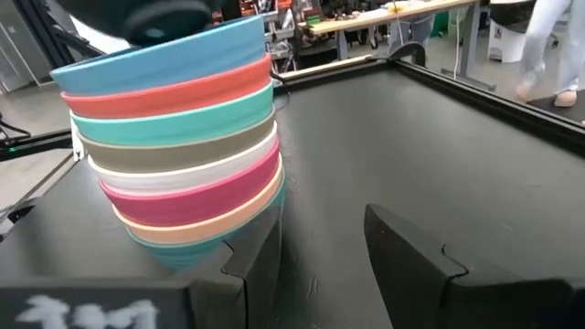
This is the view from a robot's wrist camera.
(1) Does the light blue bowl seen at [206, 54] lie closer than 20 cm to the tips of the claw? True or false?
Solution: True.
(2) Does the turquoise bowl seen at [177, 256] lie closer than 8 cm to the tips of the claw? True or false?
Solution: False.
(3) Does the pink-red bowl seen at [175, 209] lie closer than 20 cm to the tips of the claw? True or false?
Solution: True.
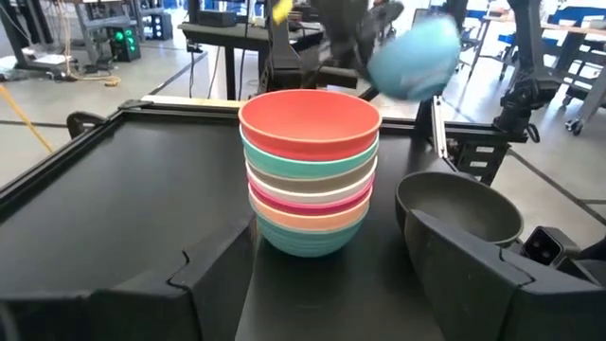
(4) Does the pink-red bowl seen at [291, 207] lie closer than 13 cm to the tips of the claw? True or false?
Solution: False.
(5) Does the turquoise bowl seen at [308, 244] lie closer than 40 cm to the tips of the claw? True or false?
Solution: True.
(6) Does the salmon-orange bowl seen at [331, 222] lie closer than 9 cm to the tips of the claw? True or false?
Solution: False.
